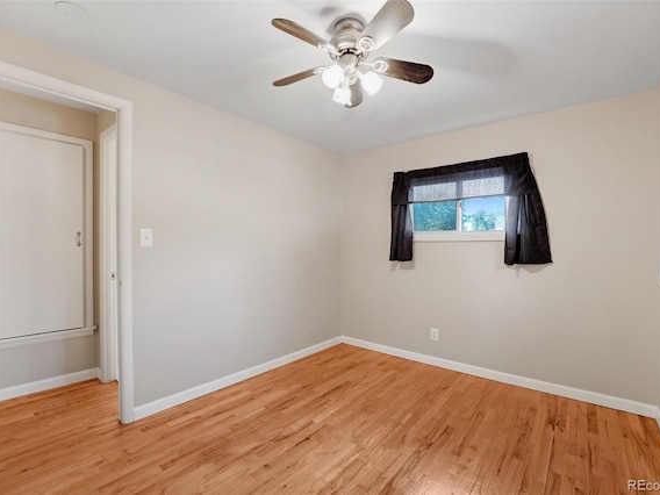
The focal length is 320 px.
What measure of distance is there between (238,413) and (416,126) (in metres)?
2.87

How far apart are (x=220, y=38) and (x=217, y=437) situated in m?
2.38

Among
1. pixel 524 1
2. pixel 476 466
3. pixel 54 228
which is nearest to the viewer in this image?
pixel 524 1

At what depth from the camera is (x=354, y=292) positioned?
3.92 meters

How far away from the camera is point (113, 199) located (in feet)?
9.34

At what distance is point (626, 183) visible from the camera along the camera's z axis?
2.34 m

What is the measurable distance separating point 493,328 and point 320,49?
2.66m

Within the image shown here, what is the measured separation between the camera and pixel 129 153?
7.16 feet

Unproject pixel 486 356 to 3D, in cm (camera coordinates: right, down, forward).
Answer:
(145, 101, 295)

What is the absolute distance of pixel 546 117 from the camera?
8.73 ft

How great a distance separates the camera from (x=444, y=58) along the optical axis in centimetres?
194

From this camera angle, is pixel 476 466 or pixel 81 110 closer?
pixel 476 466

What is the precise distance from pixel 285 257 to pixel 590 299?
266 cm

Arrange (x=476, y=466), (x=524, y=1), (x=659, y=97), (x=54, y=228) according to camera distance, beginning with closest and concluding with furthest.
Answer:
(x=524, y=1) → (x=476, y=466) → (x=659, y=97) → (x=54, y=228)

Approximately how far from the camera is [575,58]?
75.5 inches

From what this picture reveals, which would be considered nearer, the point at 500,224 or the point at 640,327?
the point at 640,327

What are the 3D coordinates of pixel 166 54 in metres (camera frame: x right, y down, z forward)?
(-0.99, -1.17, 1.93)

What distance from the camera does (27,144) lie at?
2576mm

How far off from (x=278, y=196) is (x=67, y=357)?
2.34m

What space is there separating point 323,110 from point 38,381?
3241mm

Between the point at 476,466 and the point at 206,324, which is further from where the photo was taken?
the point at 206,324

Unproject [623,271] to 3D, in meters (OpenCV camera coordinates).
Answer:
(2.18, 0.18, 2.36)

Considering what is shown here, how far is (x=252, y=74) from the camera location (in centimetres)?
217
